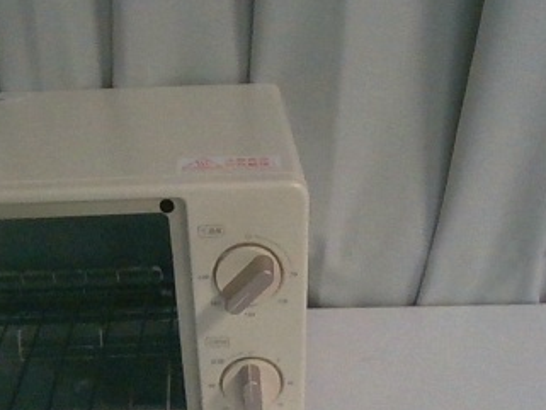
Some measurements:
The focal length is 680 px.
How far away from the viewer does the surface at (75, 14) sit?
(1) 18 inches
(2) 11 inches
(1)
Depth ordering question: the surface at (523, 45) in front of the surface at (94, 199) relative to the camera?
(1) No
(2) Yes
(1)
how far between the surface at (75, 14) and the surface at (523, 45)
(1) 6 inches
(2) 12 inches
(2)
